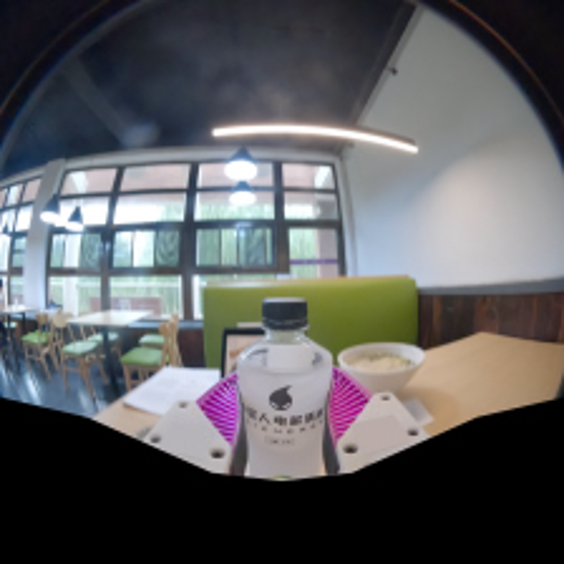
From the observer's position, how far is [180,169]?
282.8 cm

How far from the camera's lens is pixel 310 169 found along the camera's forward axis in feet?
10.63

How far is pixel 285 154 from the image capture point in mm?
3009

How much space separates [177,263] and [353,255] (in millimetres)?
2511

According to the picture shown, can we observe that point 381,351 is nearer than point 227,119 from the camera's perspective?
Yes

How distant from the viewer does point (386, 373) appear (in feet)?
1.00

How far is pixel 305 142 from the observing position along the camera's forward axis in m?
2.88

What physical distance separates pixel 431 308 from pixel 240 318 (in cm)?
110.5

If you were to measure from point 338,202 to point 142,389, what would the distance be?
11.233 ft

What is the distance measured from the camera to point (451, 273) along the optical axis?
118.0cm

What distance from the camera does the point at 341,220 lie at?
3240 millimetres

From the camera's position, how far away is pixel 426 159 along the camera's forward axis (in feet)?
4.03

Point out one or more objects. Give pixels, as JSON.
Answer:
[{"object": "ceiling strip light", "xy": [315, 132]}, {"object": "clear plastic water bottle", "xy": [280, 399]}, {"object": "white bowl", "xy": [378, 366]}, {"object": "pale table", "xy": [479, 378]}]

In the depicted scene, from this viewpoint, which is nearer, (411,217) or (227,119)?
(411,217)

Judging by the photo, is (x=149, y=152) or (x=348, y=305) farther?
(x=149, y=152)

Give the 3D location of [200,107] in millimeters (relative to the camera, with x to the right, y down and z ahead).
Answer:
(-1050, -2189, 1943)

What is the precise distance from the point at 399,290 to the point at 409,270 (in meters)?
0.72

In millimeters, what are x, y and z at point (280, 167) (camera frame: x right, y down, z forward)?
(-42, -1780, 3143)
